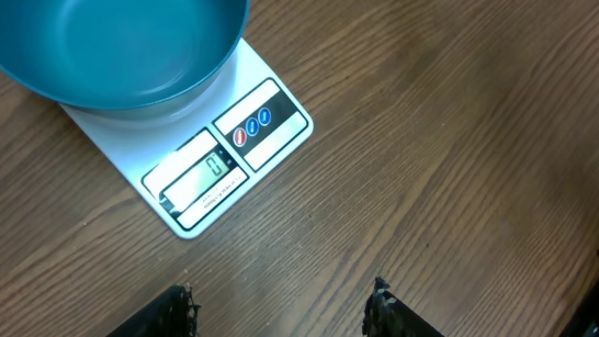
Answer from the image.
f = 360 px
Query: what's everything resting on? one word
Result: Table
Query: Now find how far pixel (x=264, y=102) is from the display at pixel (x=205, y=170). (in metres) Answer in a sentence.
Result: The direct distance between the display at pixel (x=205, y=170) and pixel (x=264, y=102) works out to 0.08 metres.
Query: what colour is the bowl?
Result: The bowl is teal blue.
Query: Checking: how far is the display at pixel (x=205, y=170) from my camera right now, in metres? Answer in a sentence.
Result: The camera depth at the display at pixel (x=205, y=170) is 0.28 metres.
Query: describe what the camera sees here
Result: A blue bowl sits on a white digital kitchen scale on a brown wood-grain surface, with two black gripper tips at the bottom edge.
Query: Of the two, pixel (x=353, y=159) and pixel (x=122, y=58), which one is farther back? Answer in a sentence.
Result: Between pixel (x=353, y=159) and pixel (x=122, y=58), the greater distance from the camera belongs to pixel (x=353, y=159).
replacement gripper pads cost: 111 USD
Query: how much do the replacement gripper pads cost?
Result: The replacement gripper pads cost 111 USD.
